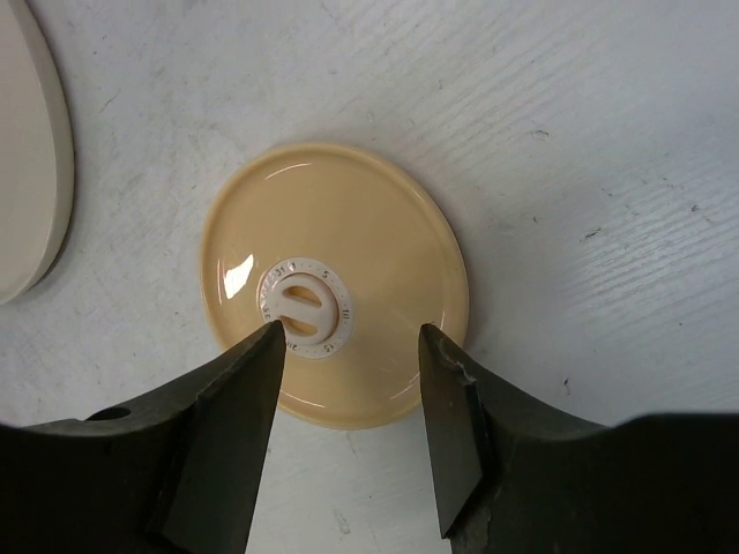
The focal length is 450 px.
> Compare the depth of pixel (473, 394) and pixel (478, 272). Which is farther?
Pixel (478, 272).
> Compare the depth of pixel (217, 320) and pixel (209, 498). Which is farther?
Pixel (217, 320).
> Compare the depth of pixel (538, 311) and pixel (179, 99). Which is farther?
Pixel (179, 99).
> At what distance from the camera does pixel (364, 45) appear in m?
0.160 metres.
